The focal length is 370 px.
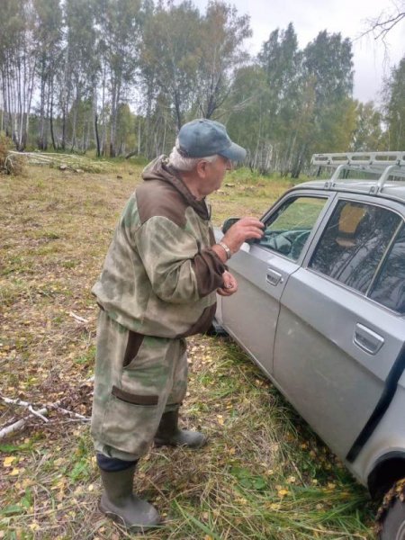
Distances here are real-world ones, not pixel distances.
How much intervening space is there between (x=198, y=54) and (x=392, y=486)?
88.7ft

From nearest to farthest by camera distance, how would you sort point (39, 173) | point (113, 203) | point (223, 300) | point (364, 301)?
point (364, 301), point (223, 300), point (113, 203), point (39, 173)

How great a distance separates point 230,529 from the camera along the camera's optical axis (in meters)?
1.88

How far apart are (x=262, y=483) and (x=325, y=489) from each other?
1.18 feet

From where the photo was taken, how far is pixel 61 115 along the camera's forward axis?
3706cm

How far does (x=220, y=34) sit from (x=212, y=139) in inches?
1032

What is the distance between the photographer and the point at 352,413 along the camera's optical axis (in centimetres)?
175

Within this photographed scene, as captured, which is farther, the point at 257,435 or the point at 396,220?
the point at 257,435

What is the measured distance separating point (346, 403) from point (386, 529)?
51 cm

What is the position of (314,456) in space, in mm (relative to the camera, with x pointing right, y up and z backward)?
(725, -1209, -2391)

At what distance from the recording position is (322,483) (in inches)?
86.8

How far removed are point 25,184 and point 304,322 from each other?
1164cm

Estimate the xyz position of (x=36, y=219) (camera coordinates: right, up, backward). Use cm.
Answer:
(-362, 111, -805)

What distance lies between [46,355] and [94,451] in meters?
1.33

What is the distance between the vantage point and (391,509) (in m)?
1.53

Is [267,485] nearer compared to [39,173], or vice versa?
[267,485]

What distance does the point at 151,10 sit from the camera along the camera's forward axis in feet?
92.9

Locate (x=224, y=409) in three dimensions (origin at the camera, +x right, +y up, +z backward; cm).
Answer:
(17, -105, -277)

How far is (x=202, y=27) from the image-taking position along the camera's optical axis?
23859 mm

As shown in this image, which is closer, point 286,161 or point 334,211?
point 334,211

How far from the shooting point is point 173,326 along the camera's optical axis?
61.4 inches

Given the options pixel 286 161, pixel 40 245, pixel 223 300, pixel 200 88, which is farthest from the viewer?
pixel 286 161

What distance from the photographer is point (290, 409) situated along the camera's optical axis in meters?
2.74
